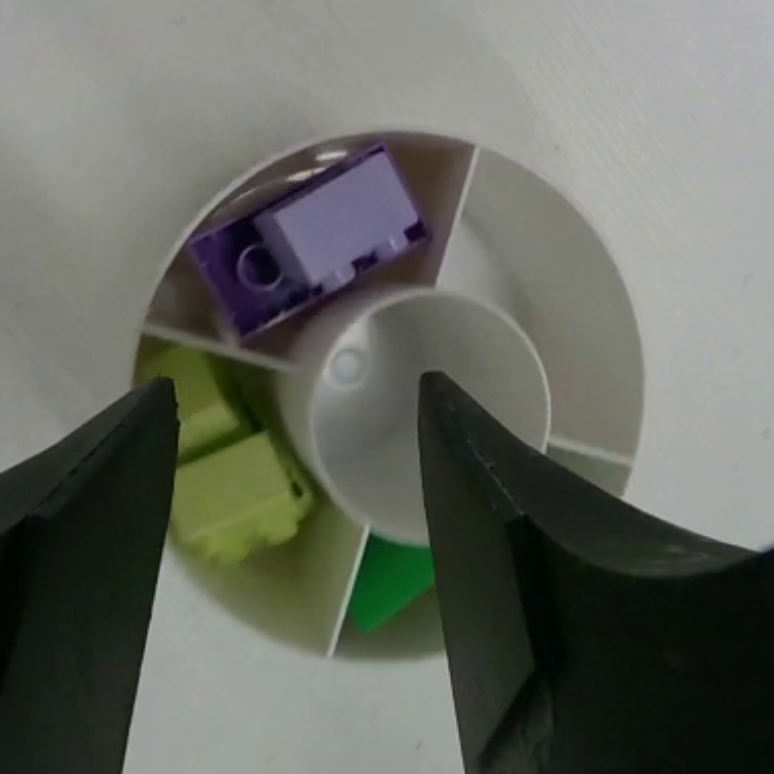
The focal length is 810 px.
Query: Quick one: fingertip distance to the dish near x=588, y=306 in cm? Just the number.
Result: 13.1
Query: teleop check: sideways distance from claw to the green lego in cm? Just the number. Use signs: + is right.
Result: 2.2
